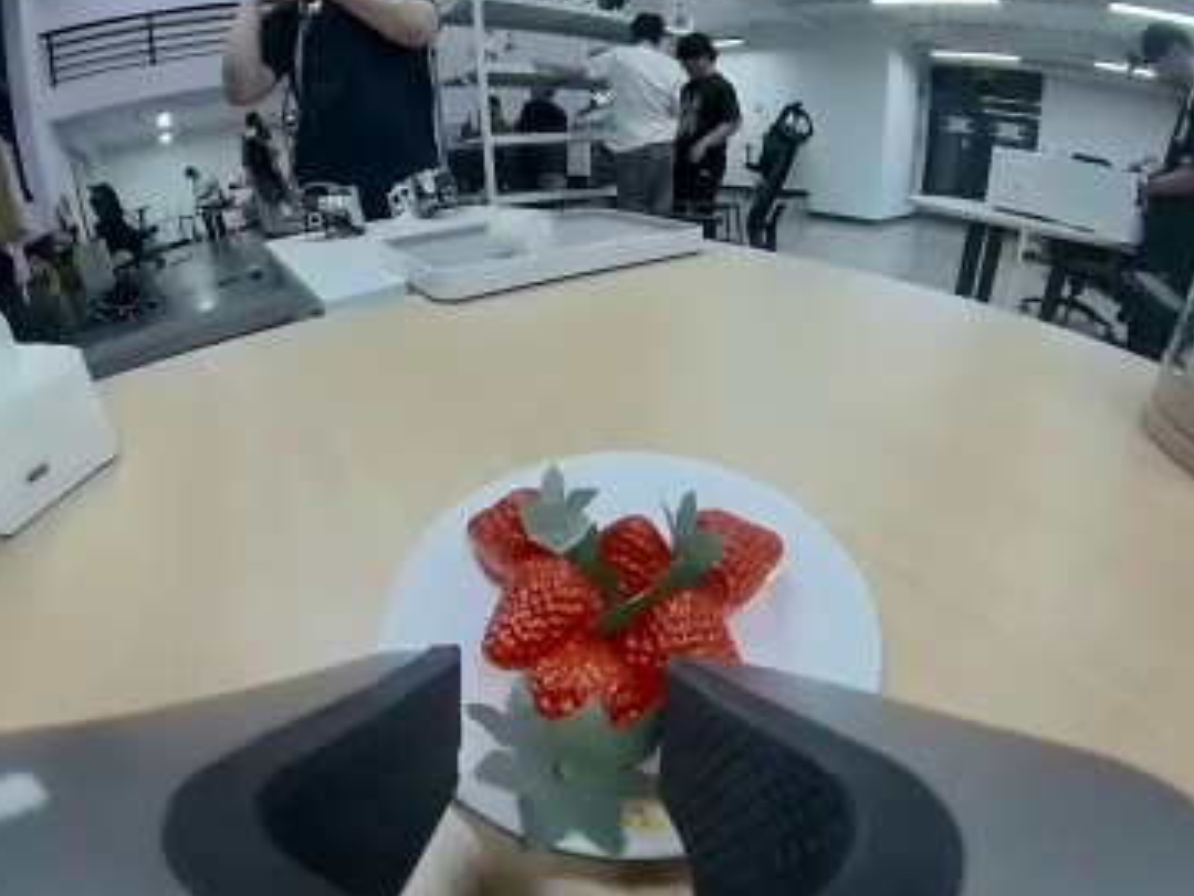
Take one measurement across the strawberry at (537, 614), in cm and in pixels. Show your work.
Physical span: about 3.2 cm
Edge pixels: (491, 661), (580, 572)
Apparent span = sqrt((580 - 491)^2 + (661 - 572)^2) = 126 px
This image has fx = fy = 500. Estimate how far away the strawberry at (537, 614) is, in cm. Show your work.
Depth = focal length * physical span / apparent span = 500 * 3.2 / 126 = 12.7 cm
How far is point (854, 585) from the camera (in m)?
0.143
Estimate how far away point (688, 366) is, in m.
0.325
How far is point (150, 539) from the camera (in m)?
0.193
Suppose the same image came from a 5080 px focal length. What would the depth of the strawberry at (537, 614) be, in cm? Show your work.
Depth = focal length * physical span / apparent span = 5080 * 3.2 / 126 = 129.0 cm
